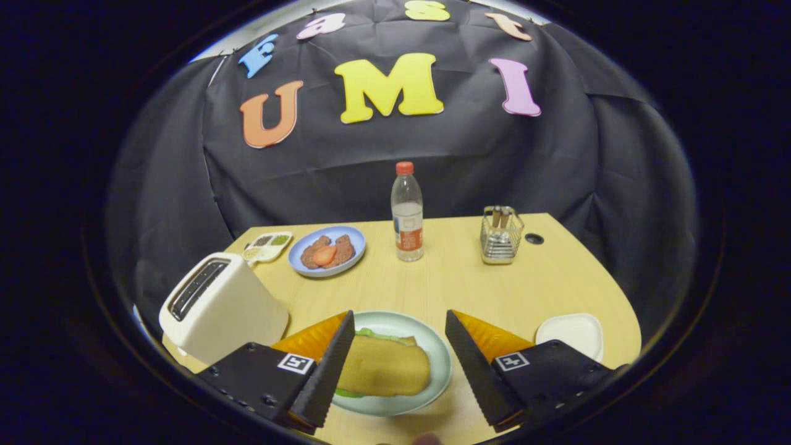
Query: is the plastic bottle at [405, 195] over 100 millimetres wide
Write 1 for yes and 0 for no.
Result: 0
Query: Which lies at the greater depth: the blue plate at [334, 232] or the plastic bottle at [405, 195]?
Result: The blue plate.
